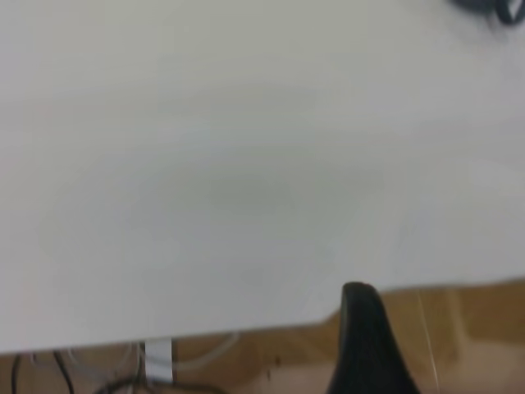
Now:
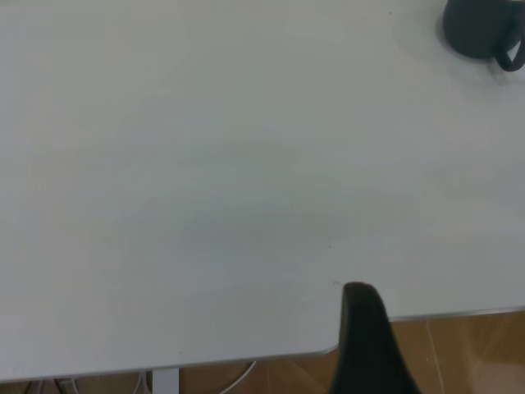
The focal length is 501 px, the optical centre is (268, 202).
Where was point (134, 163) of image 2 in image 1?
[119, 130]
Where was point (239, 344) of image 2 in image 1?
[233, 314]
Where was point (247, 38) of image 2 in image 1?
out of view
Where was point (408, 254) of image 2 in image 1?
[403, 220]
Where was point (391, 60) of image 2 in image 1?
[386, 14]
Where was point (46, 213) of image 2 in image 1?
[30, 184]
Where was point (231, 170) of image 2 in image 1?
[221, 135]
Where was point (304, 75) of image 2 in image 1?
[295, 31]
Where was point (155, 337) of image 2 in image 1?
[148, 309]
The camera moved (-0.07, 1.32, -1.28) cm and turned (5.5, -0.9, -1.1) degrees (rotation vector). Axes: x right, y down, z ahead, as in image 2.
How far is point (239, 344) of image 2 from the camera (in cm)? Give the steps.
In image 1: (233, 314)
Lens distortion: small
With the camera's turn undone = (233, 314) rotated by (-5.5, 0.9, 1.1) degrees = (237, 365)
Shift in y = 365 - 344 = 21 px
Pixels from centre = 365 - 202 = 163 px
Depth = (focal length * move down - pixels from centre * move ahead) / shift = (501 * 1.32 - 163 * (-1.28)) / 21 = (661.32 - (-208.64)) / 21 = 869.96 / 21 = 41.4 cm
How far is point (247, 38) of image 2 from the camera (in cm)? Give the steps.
In image 1: out of view, so can't triangulate
Depth ≈ 56.8 cm
